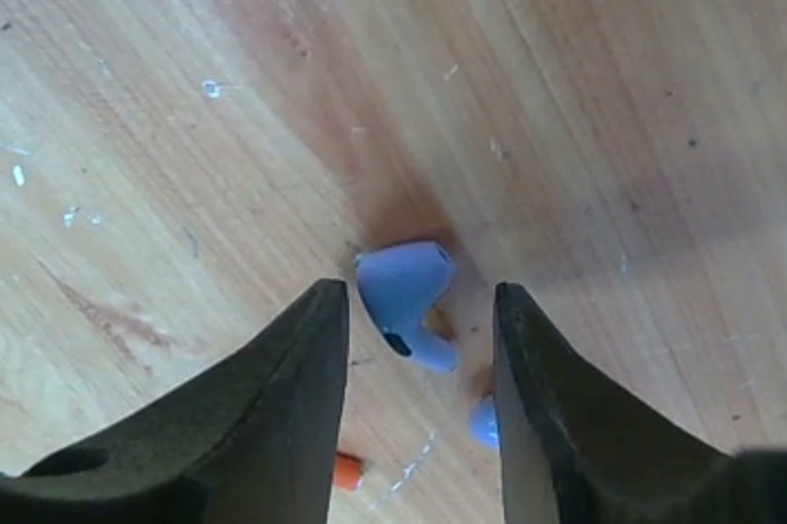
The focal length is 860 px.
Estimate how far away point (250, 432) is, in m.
0.084
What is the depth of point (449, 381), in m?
0.172
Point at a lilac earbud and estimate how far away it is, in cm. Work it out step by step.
Location: (405, 279)
Edge pixels: (404, 244), (407, 357)
Size in the image = √((407 − 404)² + (357 − 244)²) = 113 px
Physical size ≈ 2.0 cm
Distance = focal length × physical size ÷ size in the image = 860 × 2.0 ÷ 113 = 15.2 cm
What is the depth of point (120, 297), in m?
0.161
